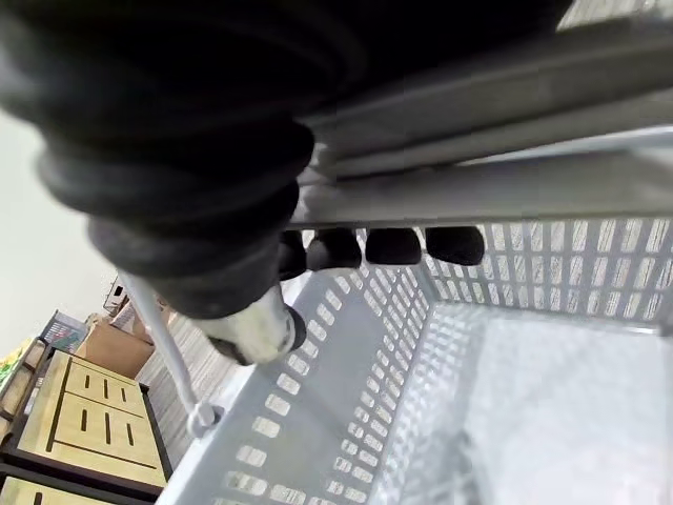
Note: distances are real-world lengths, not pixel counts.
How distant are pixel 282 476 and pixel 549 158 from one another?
0.646ft

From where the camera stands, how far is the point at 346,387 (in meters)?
0.237

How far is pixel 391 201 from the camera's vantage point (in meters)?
0.081

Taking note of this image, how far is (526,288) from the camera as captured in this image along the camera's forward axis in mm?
279

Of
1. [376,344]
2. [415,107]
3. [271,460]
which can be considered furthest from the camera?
[376,344]

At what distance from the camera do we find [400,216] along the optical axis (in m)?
0.081

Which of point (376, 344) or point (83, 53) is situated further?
point (376, 344)

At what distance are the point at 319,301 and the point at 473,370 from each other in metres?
0.179

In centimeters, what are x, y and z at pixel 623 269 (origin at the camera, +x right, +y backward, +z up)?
(20.8, -22.1, -0.3)

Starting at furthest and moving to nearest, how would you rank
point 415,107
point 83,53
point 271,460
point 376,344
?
1. point 376,344
2. point 271,460
3. point 415,107
4. point 83,53

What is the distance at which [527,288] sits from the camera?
0.278 metres

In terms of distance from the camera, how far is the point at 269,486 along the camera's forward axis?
0.562 feet

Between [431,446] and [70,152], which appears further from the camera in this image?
[431,446]

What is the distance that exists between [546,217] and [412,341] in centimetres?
27.7

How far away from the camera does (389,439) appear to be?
29.0 centimetres

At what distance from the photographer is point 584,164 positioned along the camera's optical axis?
6.1 cm

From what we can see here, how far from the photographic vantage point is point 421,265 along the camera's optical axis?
323 mm

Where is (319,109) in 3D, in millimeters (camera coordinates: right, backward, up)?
(-2, -68, 33)

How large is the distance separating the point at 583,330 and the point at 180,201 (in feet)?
1.071

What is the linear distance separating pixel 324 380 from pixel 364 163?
172 mm

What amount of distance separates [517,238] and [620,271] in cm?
7.0

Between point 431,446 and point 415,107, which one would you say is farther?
point 431,446

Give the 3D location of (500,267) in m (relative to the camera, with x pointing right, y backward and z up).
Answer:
(0.150, -0.275, -0.002)
